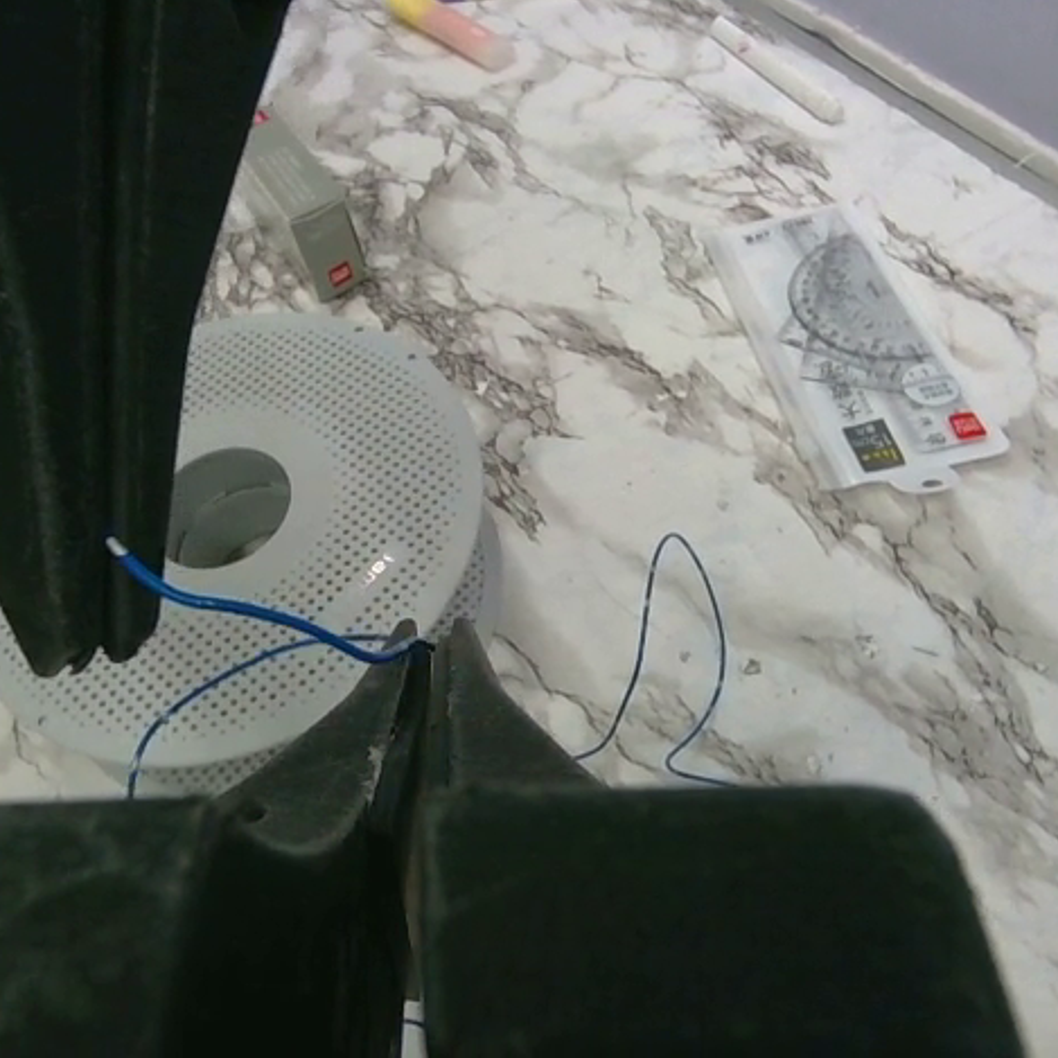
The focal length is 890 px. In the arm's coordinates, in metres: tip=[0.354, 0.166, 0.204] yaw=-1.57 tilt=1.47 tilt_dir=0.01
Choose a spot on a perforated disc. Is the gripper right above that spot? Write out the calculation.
Perforated disc: at (332, 402)
Where the gripper would land: (521, 891)
Offset right in the picture ≈ -0.065 m
Offset up in the picture ≈ 0.171 m
Picture right, in the arm's axes = (cos(yaw), sin(yaw)) = (cos(-1.57), sin(-1.57)) = (0.001, -1.000)
Picture up, in the arm's axes = (-sin(yaw), cos(yaw)) = (1.000, 0.001)
Move = offset right × picture right + offset up × picture up = -0.065 × (0.001, -1.000) + 0.171 × (1.000, 0.001) = (0.171, 0.065) m
Target = tip + move = (0.354, 0.166) + (0.171, 0.065) = (0.525, 0.231) m
Distance to move = √(0.171² + 0.065²) = 0.183 m
Lined up (within 0.02 m)? 0.183 ≥ 0.02, so no
